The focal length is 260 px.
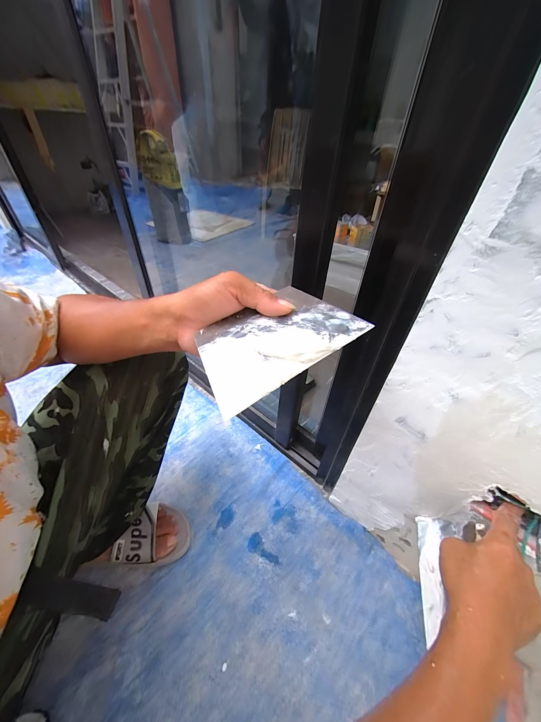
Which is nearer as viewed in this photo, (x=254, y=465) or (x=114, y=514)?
(x=114, y=514)

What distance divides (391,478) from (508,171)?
0.40 m

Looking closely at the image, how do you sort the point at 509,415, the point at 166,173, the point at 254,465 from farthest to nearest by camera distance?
the point at 166,173 → the point at 254,465 → the point at 509,415

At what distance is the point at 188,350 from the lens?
26.1 cm

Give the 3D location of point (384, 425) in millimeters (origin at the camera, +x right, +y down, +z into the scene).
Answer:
(160, 90, 369)

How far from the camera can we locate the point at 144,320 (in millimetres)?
272

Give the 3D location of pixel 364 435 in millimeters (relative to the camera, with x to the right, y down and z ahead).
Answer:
(146, 116, 410)

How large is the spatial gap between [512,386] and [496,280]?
10.4 centimetres

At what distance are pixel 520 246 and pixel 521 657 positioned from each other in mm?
657

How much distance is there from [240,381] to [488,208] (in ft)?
0.75

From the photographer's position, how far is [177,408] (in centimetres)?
47.2

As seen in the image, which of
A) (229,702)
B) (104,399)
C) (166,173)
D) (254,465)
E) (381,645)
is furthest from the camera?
(166,173)

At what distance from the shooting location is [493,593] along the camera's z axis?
25.1 cm

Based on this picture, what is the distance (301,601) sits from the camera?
471 millimetres

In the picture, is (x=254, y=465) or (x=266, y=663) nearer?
(x=266, y=663)

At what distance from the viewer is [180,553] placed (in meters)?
0.52

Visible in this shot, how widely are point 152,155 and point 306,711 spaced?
7.599ft

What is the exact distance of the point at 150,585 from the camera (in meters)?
0.49

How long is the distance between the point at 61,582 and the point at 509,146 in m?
0.51

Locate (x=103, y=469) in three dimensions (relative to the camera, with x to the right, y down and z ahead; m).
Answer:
(-0.212, 0.137, 0.334)

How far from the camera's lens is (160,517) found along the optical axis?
0.55 meters

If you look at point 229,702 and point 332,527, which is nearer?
point 229,702

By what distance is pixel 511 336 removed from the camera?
229mm
